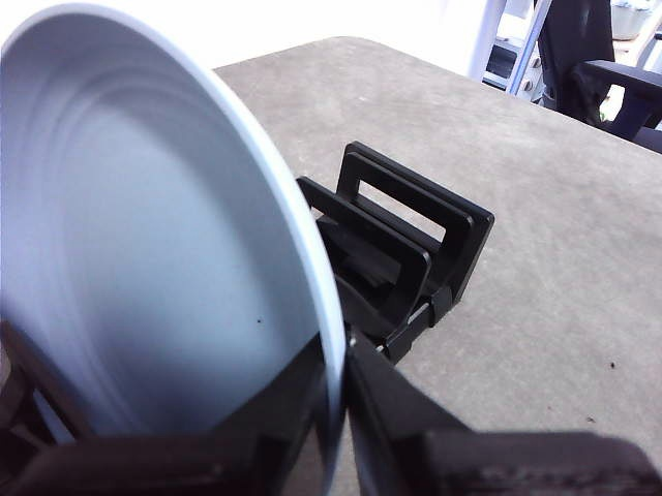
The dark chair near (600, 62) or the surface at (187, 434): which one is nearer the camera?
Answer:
surface at (187, 434)
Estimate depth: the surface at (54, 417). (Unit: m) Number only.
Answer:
0.210
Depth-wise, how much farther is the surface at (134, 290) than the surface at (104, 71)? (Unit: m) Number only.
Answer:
0.025
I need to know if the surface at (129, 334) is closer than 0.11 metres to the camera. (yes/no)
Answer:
No.
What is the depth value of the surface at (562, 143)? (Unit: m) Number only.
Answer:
0.561
